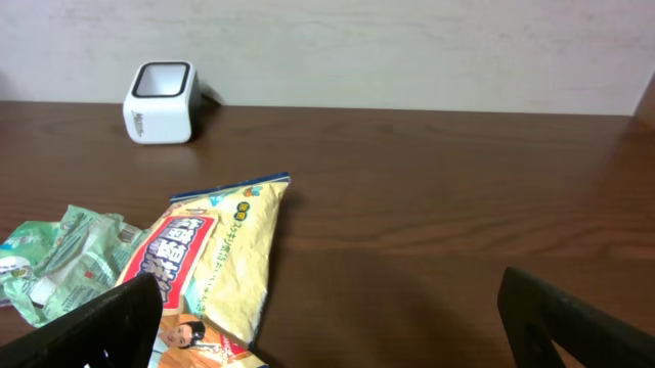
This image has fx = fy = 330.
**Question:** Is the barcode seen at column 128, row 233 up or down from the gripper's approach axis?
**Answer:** down

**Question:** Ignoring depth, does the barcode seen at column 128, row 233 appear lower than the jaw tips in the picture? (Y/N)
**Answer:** N

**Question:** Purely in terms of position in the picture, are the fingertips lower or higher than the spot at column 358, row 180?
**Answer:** lower

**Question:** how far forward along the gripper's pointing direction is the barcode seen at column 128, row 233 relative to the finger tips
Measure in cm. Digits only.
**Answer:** 17.5

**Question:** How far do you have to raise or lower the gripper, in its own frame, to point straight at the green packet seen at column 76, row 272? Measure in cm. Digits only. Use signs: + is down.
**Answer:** +8.7

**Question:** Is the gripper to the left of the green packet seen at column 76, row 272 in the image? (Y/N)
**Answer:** N

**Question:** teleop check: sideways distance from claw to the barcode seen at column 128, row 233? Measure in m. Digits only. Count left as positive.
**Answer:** +0.176

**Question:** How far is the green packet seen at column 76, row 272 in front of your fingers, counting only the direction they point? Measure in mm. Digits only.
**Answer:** 117

